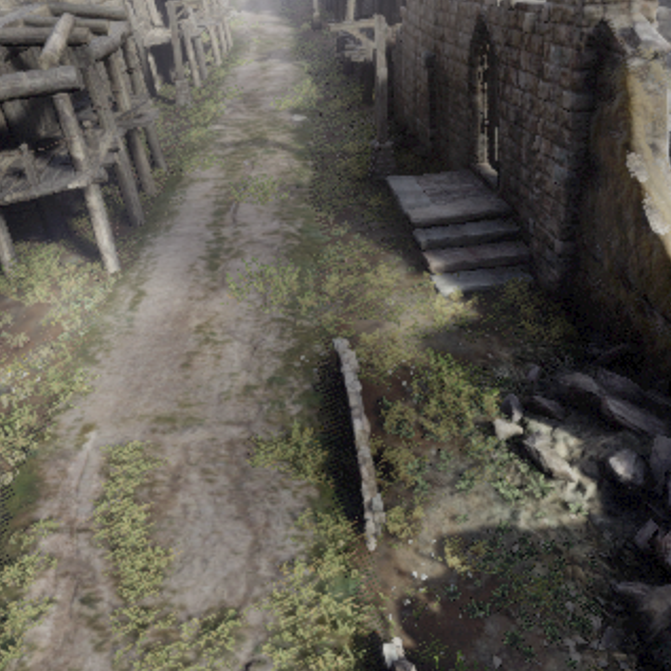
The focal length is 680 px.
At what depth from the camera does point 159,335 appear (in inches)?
533

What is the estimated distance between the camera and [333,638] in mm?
8755

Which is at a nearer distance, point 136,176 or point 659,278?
point 659,278

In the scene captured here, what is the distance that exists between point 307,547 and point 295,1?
61.5 metres

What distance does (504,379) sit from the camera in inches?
482

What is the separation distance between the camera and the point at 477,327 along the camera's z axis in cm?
1364

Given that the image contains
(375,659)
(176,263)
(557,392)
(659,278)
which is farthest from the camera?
(176,263)

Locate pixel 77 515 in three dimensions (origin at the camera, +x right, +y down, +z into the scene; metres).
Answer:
(-3.76, 2.51, 10.09)

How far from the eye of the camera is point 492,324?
13.7 meters

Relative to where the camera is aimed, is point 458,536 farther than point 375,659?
Yes

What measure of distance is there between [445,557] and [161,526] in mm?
3870

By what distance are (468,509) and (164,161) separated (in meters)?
16.1

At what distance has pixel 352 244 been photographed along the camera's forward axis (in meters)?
16.3

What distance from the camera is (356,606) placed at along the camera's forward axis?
9018mm

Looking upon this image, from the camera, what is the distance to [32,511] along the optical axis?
1027cm

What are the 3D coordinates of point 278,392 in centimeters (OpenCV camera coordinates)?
(-103, 90, 1203)

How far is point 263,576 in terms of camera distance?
30.4 ft

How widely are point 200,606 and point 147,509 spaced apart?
5.80ft

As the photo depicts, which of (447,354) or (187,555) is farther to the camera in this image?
(447,354)

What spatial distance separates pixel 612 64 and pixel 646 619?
792 cm

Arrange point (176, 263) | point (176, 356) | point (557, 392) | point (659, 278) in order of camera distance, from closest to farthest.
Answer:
point (659, 278)
point (557, 392)
point (176, 356)
point (176, 263)

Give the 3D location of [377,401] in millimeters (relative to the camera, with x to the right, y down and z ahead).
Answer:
(666, 1007, 11899)

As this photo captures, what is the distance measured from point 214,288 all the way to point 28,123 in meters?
7.04
